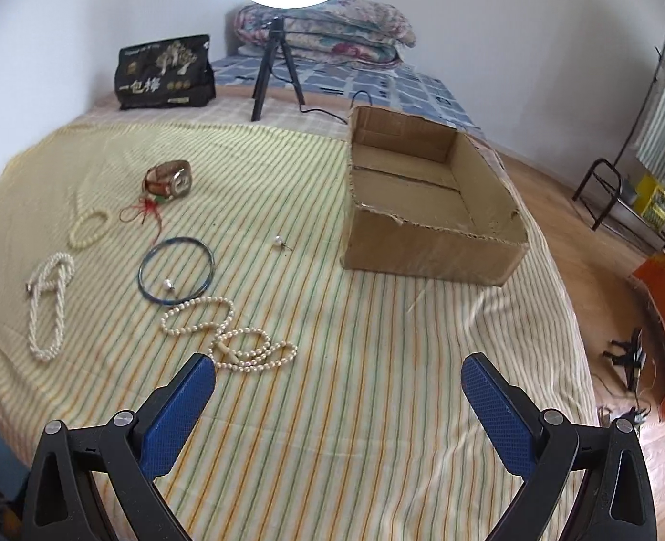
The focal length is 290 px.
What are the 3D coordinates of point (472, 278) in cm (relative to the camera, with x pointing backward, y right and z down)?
(-24.6, 12.7, 0.7)

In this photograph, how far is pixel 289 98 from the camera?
53.4 centimetres

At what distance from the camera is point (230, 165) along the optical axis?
330 mm

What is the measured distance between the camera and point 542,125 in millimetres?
1320

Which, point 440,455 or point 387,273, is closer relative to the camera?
point 440,455

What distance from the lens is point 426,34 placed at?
1.149 m

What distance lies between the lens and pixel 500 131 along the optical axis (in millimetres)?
1454

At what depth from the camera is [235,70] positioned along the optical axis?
30.45 inches

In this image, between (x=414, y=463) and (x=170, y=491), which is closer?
(x=170, y=491)

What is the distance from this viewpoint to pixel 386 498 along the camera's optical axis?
0.136 meters

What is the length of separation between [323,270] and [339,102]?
0.475m

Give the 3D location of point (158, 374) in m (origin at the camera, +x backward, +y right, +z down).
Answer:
(-0.163, -0.117, 0.069)

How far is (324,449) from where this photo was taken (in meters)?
0.153

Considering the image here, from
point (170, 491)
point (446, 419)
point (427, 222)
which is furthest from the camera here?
point (427, 222)

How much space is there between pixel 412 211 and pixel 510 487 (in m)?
0.281

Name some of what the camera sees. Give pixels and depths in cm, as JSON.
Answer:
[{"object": "striped sheet", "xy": [345, 430], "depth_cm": 16.2}]

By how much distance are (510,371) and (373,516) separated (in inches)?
6.03

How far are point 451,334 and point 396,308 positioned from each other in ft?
0.165
